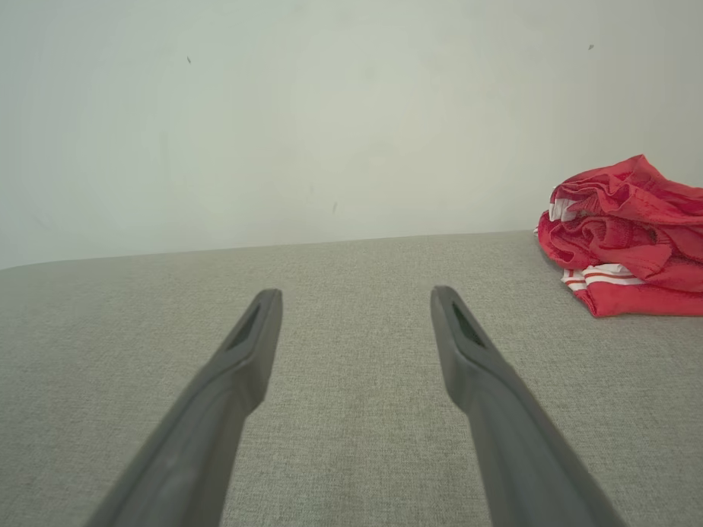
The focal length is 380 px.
How far does the camera sit from the point at column 501, row 288, in cm?
33.0 centimetres
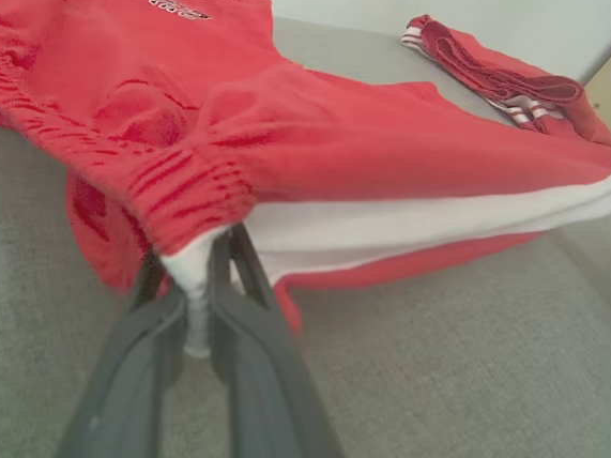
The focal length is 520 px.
How far does the camera sit from the point at column 512, row 364, in cm?
26.3 centimetres
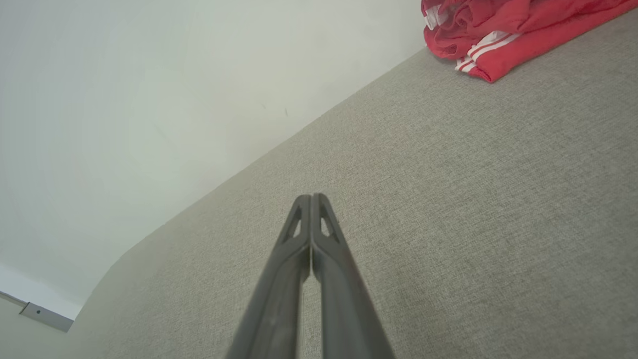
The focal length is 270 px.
How far does the camera sit from the point at column 135, row 170, in cm?
67.9 centimetres
